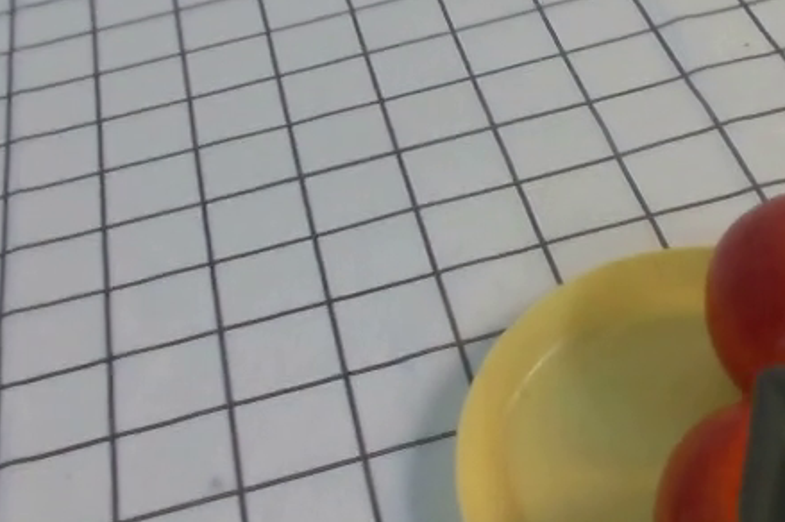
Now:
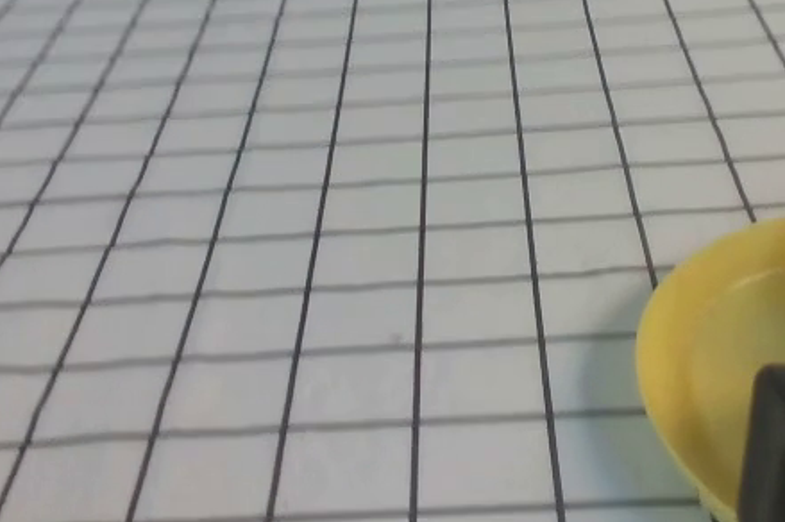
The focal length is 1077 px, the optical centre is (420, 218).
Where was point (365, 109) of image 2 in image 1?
[132, 172]
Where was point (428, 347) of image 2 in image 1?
[251, 489]
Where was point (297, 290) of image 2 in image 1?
[102, 440]
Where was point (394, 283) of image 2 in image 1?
[203, 410]
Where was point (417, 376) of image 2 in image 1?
out of view
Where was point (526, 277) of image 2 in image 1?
[337, 377]
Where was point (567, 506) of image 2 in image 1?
out of view
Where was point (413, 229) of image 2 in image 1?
[211, 333]
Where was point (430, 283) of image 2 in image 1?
[240, 403]
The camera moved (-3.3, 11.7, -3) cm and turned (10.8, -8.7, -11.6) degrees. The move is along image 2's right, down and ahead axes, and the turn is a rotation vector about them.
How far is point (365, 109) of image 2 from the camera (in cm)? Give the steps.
In image 1: (132, 172)
Lens distortion: small
Corrected for the turn = (132, 172) rotated by (-10.8, 8.7, 11.6) degrees = (294, 334)
Parallax in y = 334 − 109 = 225 px
Pixels from centre = 334 − 218 = 116 px
Depth = (focal length × move down − pixels from centre × move ahead) / parallax = (1077 × 11.7 − 116 × (-3)) / 225 = (12600.9 − (-348)) / 225 = 12948.9 / 225 = 57.6 cm
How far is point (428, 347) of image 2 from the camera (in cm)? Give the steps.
In image 1: (251, 489)
Lens distortion: small
Corrected for the turn = (251, 489) rotated by (-10.8, 8.7, 11.6) degrees = (335, 685)
Parallax in y = 685 − 347 = 338 px
Pixels from centre = 685 − 218 = 467 px
Depth = (focal length × move down − pixels from centre × move ahead) / parallax = (1077 × 11.7 − 467 × (-3)) / 338 = (12600.9 − (-1401)) / 338 = 14001.9 / 338 = 41.4 cm
